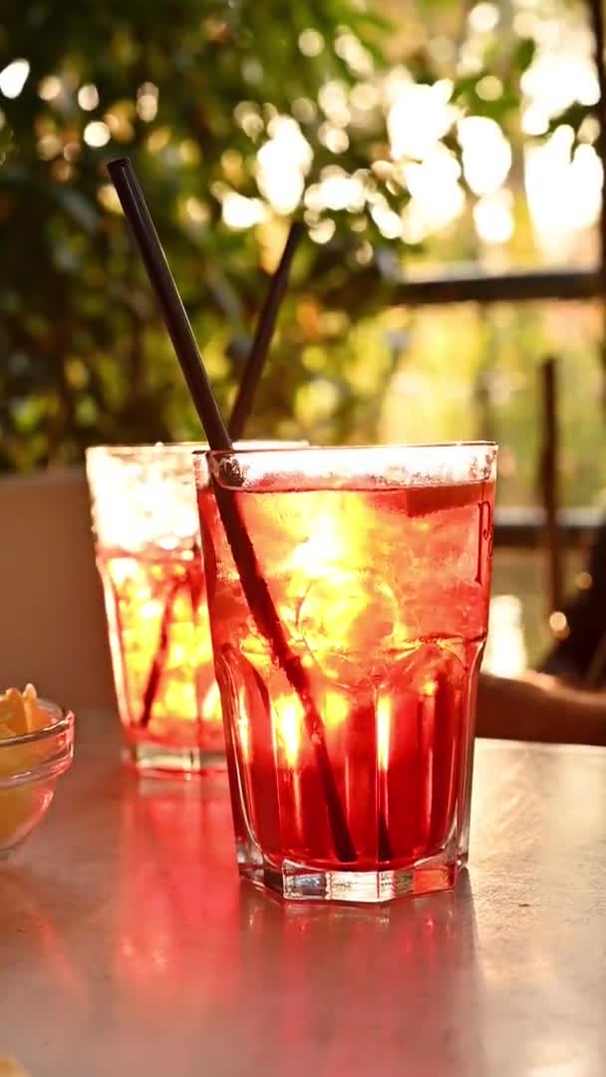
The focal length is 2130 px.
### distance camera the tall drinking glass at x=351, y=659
around 595 mm

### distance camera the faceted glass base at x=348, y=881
around 589 mm

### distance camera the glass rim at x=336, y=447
around 590 mm

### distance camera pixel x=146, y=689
around 752 mm

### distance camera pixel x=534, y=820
around 664 mm

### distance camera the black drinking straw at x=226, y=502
around 591 mm

